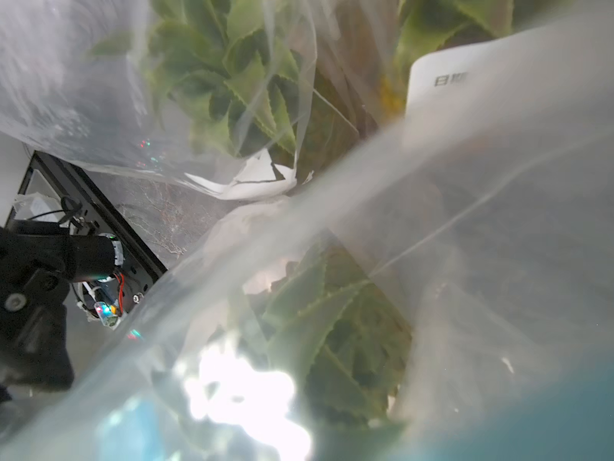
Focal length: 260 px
the spot at pixel (279, 435) distance to camera: 6.2 centimeters
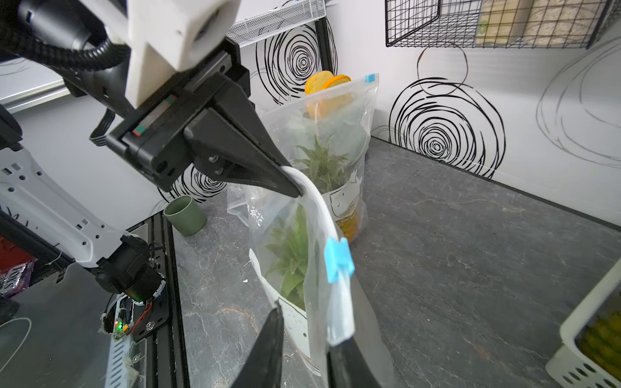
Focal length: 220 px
the spot at pixel (267, 334) distance to camera: 7.5 centimeters
